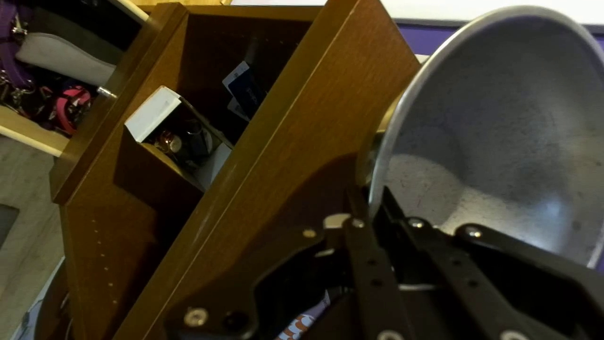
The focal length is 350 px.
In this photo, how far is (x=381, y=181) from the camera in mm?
149

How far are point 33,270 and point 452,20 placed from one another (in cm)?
185.4

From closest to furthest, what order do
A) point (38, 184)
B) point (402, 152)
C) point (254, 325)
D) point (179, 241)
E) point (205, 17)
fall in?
point (254, 325) → point (402, 152) → point (179, 241) → point (205, 17) → point (38, 184)

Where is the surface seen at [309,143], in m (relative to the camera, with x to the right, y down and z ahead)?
(0.004, -0.020, 0.239)

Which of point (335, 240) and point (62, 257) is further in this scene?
point (62, 257)

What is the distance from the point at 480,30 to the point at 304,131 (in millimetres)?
118

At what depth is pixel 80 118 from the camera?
0.691 m

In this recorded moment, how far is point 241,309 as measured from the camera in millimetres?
87

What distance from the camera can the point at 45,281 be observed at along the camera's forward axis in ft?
5.123

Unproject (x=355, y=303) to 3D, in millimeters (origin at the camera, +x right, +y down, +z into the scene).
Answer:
(13, 32, 85)

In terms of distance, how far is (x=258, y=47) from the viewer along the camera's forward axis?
0.471 m

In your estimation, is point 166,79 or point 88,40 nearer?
point 166,79

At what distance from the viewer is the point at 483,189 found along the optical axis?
0.226 meters

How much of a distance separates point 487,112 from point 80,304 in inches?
15.44

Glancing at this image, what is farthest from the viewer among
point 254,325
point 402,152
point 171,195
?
point 171,195

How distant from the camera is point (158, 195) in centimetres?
58.7

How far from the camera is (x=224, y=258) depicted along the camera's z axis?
0.231 meters

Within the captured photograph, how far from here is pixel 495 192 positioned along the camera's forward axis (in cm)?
22.4

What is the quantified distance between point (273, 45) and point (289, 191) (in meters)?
0.238

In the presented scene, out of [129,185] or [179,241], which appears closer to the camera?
[179,241]

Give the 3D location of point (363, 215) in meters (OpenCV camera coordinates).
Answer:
(0.023, 0.017, 0.136)

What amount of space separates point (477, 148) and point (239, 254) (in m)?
0.170

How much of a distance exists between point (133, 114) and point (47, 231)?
4.428 ft
